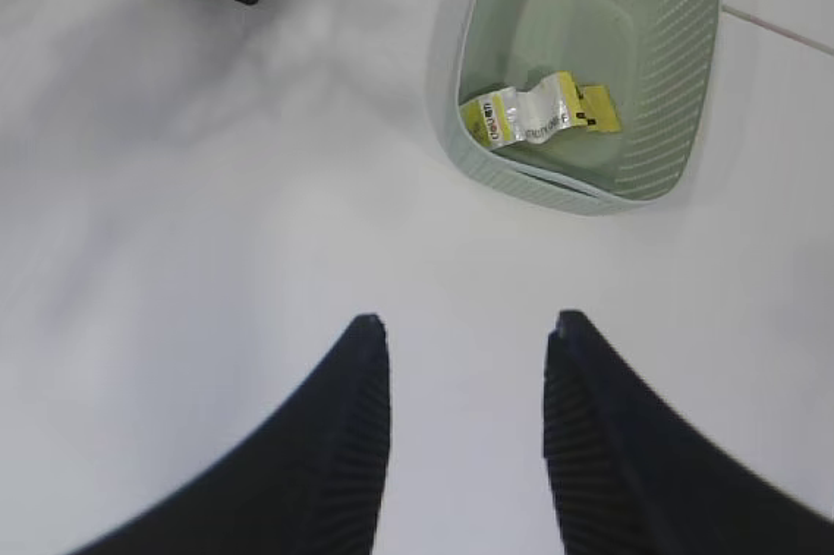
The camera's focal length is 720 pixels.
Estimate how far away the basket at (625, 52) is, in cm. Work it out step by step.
Real span ≈ 16.9 cm
Endpoints: (471, 14), (709, 74)
Span in pixels = √((709 - 471)² + (74 - 14)²) = 245 px
Depth = focal length · real span / span in pixels = 720 · 16.9 / 245 = 49.7 cm
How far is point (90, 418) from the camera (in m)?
0.408
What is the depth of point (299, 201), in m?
0.465
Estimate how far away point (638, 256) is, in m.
0.505
